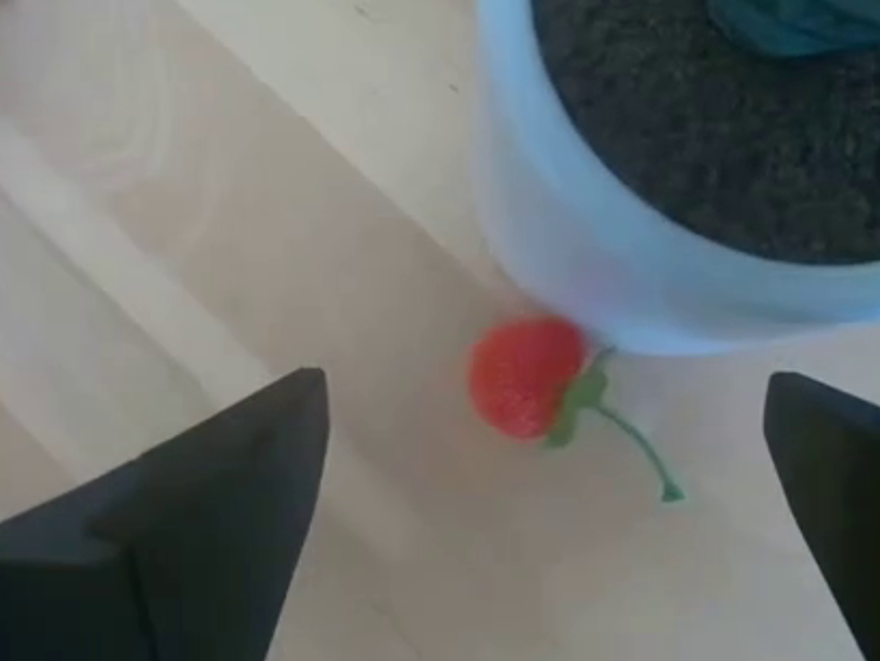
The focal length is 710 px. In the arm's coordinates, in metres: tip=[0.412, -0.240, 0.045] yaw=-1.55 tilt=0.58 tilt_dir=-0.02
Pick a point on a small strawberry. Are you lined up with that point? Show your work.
Small strawberry: pixel (532, 384)
Where the gripper would land: (538, 431)
Offset right in the picture ≈ -0.001 m
Offset up in the picture ≈ 0.010 m
Picture right, in the arm's axes = (cos(yaw), sin(yaw)) = (cos(-1.55), sin(-1.55)) = (0.021, -1.000)
Picture up, in the arm's axes = (-sin(yaw), cos(yaw)) = (1.000, 0.021)
Move = offset right × picture right + offset up × picture up = -0.001 × (0.021, -1.000) + 0.010 × (1.000, 0.021) = (0.010, 0.001) m
Target = tip + move = (0.412, -0.240) + (0.010, 0.001) = (0.422, -0.239) m
Distance to move = √(0.010² + 0.001²) = 0.010 m
Lined up (within 0.02 m)? 0.010 < 0.02, so yes
